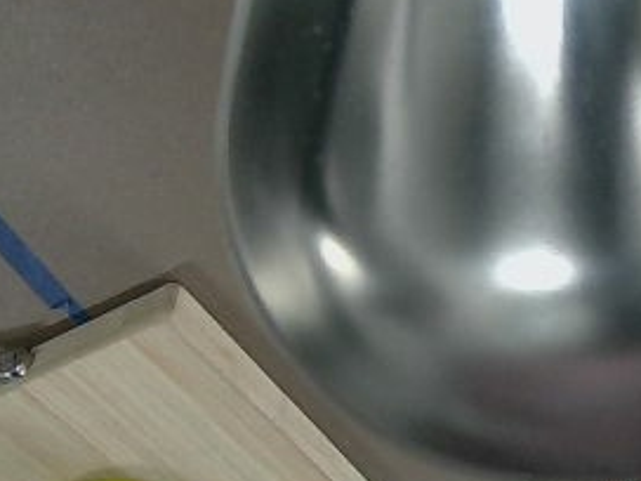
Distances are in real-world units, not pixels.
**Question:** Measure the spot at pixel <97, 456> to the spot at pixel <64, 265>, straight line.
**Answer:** It comes to 3.2 inches.

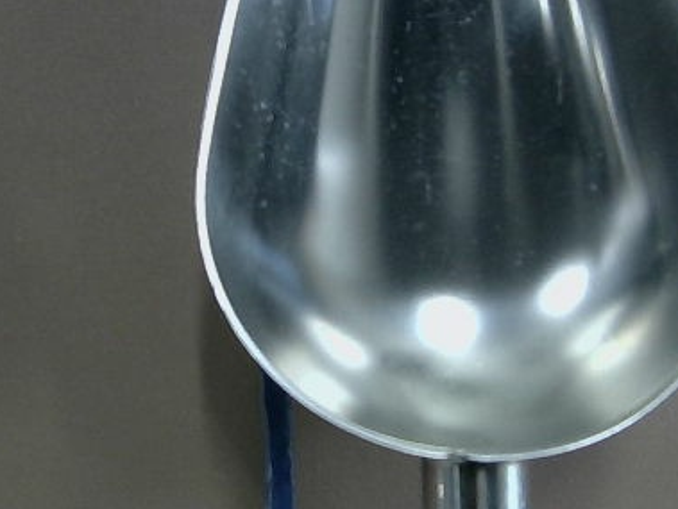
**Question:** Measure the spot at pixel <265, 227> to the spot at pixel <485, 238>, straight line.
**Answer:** It comes to 1.7 inches.

